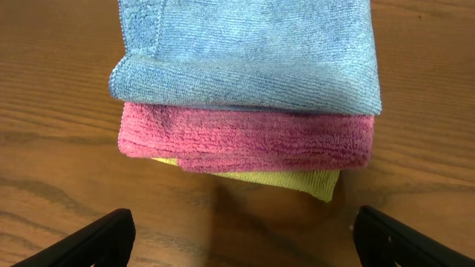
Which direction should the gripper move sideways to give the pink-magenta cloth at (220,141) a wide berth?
Right
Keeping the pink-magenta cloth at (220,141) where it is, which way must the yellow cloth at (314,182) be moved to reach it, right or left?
Left
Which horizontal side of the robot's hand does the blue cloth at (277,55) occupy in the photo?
Right
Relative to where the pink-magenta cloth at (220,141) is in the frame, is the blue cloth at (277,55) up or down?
Up
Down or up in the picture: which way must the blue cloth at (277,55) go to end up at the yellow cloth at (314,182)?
Down
